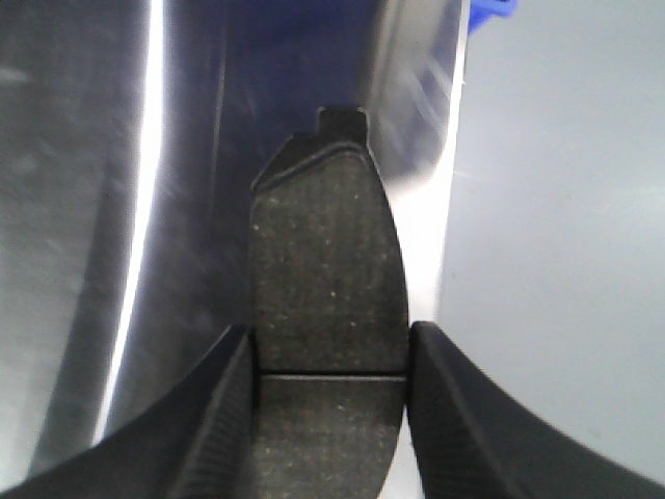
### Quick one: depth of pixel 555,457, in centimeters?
about 6.9cm

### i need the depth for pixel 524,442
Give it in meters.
about 0.073m

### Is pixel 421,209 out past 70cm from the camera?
no

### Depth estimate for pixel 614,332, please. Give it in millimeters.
about 1006mm

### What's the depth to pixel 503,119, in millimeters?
about 1056mm

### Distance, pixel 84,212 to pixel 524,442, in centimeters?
about 29.9cm

